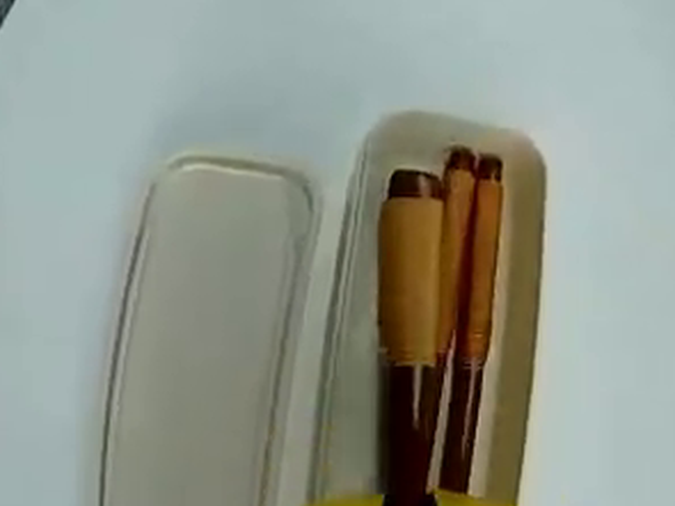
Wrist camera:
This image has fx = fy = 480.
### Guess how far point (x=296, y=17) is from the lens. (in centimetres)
16.4 centimetres

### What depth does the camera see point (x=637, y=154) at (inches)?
6.1 inches

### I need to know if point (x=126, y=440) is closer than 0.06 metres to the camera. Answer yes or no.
no

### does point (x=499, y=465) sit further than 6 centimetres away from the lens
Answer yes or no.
yes

